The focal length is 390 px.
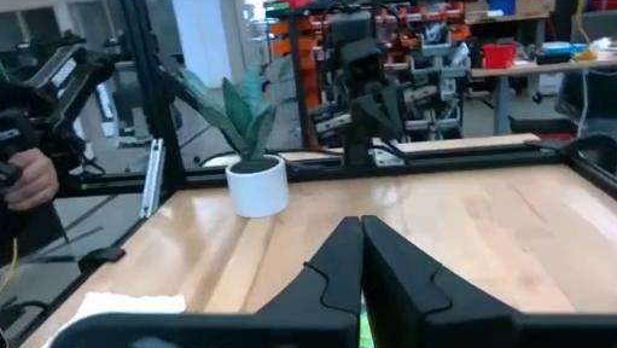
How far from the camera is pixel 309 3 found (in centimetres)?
227.0

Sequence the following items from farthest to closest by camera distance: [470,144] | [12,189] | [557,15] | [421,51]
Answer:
[557,15], [421,51], [470,144], [12,189]

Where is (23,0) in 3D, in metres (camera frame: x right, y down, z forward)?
(-3.211, -1.955, 4.418)

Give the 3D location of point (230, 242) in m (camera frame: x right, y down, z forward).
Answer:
(-0.112, 0.098, 0.569)

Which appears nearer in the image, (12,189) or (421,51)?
(12,189)

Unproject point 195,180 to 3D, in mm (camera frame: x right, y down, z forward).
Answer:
(-223, 13, 779)

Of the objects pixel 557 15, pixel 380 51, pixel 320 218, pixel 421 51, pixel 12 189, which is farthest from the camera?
pixel 557 15

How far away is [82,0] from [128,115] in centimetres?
209.9

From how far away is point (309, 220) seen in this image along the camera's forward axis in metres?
0.60

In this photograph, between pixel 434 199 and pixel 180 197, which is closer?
pixel 434 199

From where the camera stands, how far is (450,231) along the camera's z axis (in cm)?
52.1

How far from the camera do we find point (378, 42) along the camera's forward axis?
50.6cm

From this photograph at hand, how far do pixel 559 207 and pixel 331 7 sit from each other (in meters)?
1.90

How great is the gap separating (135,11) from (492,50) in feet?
6.68

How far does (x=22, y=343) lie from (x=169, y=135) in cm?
41.3

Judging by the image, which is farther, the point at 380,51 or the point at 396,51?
the point at 396,51

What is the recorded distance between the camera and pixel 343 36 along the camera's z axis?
1.763ft

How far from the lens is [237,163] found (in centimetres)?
64.4

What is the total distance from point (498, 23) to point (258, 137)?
3.33 metres

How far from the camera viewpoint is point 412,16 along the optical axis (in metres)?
2.06

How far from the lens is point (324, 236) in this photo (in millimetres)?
550

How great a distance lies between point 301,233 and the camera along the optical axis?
565mm

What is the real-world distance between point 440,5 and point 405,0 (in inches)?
7.36
